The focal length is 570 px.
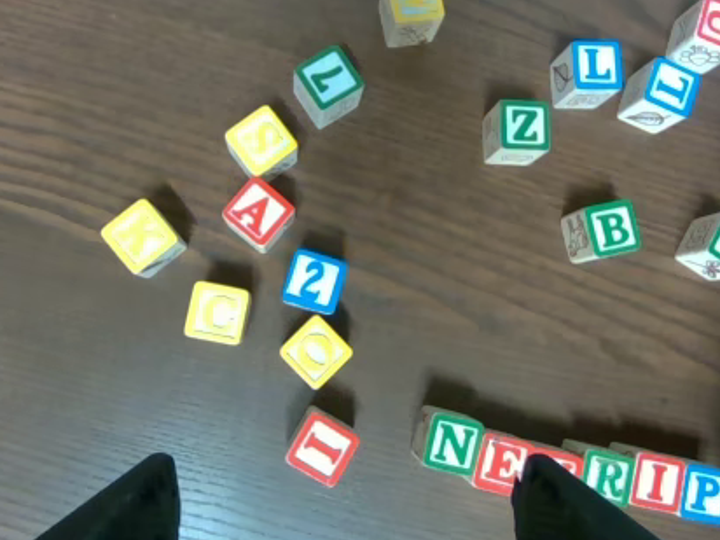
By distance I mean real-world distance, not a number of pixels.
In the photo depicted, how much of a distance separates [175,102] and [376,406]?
0.22m

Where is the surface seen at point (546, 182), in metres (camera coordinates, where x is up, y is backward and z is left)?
(0.055, -0.364, -0.117)

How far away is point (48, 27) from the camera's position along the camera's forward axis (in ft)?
1.10

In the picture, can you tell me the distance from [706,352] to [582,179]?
0.447ft

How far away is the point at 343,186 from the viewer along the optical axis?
0.35 metres

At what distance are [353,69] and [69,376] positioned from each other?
0.782 ft

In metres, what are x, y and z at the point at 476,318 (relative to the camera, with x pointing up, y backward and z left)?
(-0.030, -0.349, -0.071)

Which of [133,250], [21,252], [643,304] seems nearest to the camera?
[133,250]

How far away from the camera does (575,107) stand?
1.206ft

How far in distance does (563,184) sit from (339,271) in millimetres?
160

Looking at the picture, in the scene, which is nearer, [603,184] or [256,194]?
[256,194]

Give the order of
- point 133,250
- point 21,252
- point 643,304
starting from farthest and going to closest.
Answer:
point 643,304 > point 21,252 > point 133,250

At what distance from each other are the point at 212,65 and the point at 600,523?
0.34 m

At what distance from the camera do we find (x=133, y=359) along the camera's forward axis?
32.1cm

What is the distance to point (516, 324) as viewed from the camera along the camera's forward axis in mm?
352

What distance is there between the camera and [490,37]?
14.54 inches

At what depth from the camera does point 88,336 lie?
0.32 m

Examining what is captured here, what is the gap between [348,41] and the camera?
1.172ft

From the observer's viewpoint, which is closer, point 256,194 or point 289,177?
point 256,194

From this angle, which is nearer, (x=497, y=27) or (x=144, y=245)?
(x=144, y=245)

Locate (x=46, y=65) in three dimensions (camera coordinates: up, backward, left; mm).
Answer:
(121, -332, 186)

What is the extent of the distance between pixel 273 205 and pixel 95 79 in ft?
0.45

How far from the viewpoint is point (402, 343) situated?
34.2 centimetres
